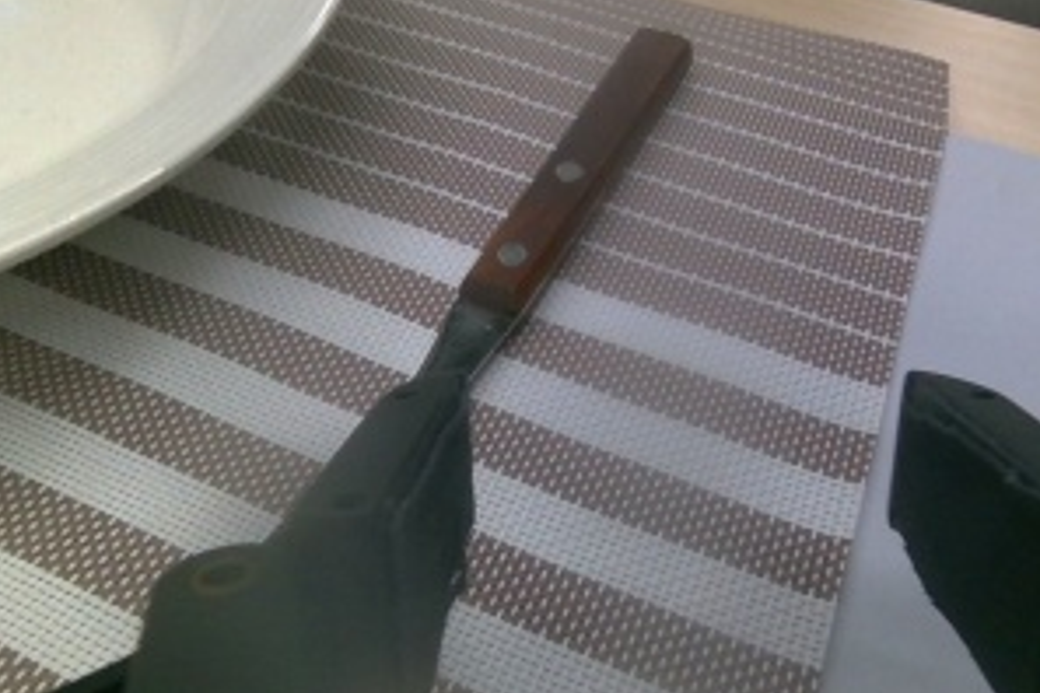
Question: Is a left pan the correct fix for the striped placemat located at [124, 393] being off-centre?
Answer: Yes

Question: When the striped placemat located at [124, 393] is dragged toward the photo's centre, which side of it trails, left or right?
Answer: Left

